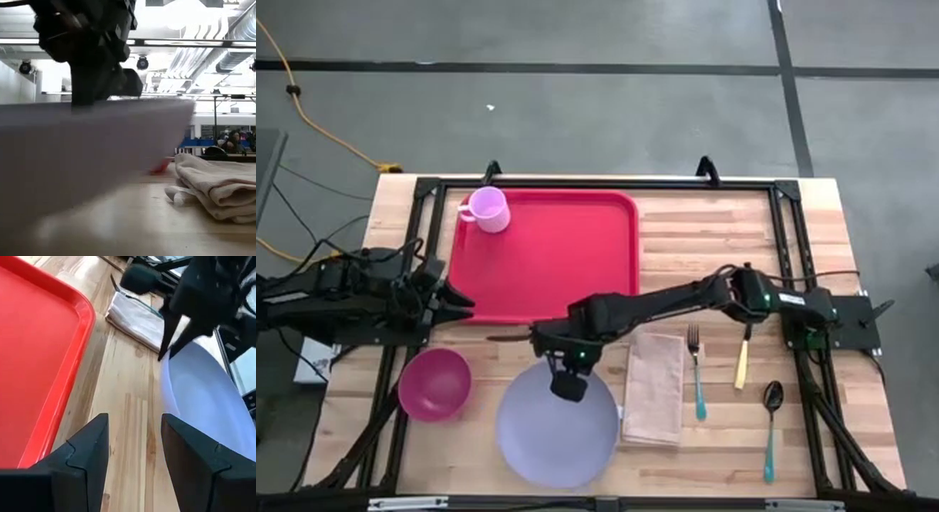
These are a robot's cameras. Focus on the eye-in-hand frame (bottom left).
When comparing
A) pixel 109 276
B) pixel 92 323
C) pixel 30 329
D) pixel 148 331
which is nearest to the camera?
pixel 30 329

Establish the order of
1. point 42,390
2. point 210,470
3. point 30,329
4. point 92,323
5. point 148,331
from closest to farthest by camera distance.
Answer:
point 210,470 → point 42,390 → point 30,329 → point 92,323 → point 148,331

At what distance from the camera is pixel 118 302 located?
0.494 metres

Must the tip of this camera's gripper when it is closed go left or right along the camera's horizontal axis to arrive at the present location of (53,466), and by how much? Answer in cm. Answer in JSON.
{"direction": "left", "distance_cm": 2.5}

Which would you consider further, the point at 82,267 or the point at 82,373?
the point at 82,267

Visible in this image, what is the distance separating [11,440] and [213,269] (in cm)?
28.0

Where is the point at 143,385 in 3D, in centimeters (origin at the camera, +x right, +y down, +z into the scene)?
(2.5, 0.3, 38.7)

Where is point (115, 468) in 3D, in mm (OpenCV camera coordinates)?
(-15, 100, 271)

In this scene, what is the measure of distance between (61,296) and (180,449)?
1.301 ft

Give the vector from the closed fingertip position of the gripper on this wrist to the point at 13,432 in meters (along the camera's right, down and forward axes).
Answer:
(-0.124, 0.030, 0.122)

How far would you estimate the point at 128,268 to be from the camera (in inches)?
11.11

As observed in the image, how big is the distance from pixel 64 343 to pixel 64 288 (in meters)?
0.121

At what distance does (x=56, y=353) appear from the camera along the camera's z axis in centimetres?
32.8

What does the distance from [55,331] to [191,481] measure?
1.079 feet

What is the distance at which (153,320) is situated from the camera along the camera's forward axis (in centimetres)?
53.5

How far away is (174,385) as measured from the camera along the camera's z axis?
0.353 metres

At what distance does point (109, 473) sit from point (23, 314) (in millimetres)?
259

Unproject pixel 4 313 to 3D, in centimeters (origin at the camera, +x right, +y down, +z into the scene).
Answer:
(-17.8, -10.1, 32.0)

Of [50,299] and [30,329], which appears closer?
[30,329]

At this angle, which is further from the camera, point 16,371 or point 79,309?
point 79,309

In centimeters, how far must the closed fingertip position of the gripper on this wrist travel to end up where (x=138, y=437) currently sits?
21.4

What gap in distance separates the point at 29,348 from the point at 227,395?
0.345 m

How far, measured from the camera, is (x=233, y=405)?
421 mm

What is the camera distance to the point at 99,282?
1.711 feet

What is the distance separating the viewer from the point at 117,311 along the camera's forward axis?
1.487 ft

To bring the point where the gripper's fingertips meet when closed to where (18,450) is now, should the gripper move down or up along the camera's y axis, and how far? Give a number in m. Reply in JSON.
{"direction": "down", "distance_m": 0.047}

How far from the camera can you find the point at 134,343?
447mm
